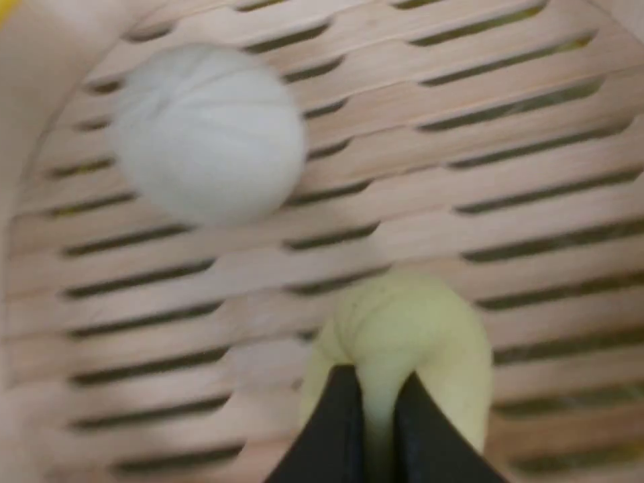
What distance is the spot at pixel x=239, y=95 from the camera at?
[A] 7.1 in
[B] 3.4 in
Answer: A
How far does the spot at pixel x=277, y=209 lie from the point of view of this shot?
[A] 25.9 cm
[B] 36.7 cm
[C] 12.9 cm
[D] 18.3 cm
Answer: D
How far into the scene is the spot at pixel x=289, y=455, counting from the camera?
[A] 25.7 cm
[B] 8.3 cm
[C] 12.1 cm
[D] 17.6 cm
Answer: B
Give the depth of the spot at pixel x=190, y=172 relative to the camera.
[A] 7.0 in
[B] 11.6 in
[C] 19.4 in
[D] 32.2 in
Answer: A
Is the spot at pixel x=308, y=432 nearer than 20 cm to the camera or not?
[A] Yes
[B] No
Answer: A
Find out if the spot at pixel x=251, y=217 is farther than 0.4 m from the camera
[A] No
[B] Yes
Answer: A
